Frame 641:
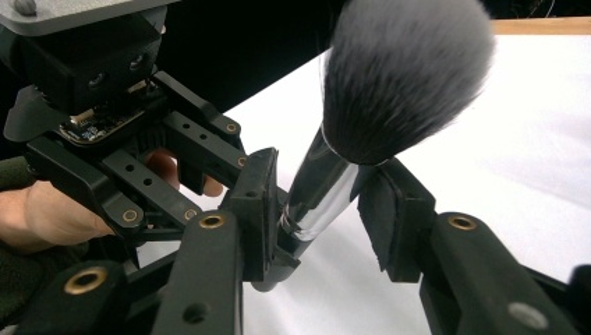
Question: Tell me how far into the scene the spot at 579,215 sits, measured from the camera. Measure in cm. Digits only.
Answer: 18

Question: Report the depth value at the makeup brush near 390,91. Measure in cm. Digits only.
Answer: 6

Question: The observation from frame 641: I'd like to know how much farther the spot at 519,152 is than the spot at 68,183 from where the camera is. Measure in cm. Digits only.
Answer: 11

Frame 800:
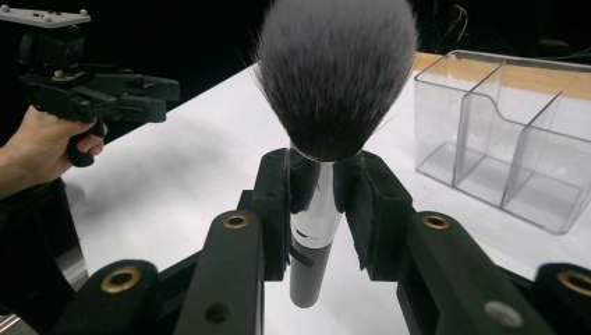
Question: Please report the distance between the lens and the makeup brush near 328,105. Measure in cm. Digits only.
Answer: 6

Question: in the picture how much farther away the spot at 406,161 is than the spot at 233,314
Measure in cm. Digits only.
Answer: 27

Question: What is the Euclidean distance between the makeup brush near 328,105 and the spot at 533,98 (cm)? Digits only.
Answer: 26

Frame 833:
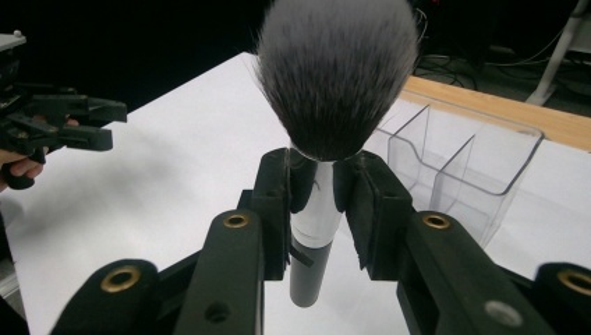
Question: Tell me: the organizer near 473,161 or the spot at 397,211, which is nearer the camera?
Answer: spot at 397,211

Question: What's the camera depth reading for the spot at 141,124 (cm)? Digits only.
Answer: 51

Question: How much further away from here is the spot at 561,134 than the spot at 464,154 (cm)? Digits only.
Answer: 12

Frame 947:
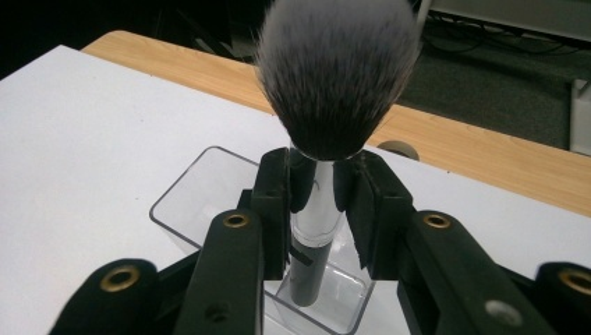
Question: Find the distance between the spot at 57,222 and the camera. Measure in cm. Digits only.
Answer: 29

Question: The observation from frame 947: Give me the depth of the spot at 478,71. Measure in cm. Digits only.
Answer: 150

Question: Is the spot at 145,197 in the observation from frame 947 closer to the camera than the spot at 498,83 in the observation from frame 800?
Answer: no

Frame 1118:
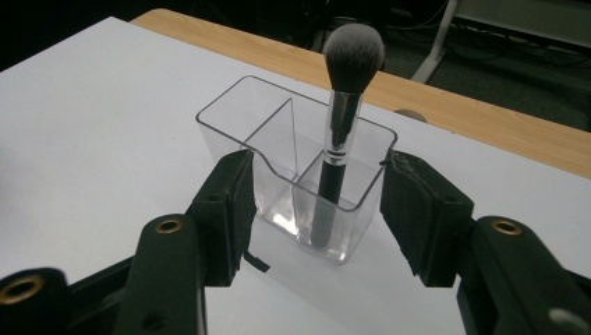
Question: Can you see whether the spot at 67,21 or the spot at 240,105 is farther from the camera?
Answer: spot at 67,21

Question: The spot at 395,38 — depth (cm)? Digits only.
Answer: 178

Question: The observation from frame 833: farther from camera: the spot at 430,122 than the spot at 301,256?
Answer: yes

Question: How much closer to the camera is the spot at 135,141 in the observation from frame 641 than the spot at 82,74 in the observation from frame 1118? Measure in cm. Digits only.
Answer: 29

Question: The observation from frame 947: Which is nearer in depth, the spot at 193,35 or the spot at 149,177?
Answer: spot at 149,177

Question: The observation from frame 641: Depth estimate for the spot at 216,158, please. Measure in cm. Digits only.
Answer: 15

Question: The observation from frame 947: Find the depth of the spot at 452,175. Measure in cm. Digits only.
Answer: 30

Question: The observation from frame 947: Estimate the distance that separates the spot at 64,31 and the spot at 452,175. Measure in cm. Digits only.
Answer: 126

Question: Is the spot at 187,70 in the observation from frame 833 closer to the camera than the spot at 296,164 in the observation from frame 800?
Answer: no

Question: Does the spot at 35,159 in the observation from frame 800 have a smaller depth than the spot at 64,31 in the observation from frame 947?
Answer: yes

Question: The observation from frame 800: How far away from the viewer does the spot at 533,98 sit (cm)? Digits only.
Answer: 24

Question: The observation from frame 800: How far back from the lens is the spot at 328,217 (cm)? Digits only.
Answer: 10

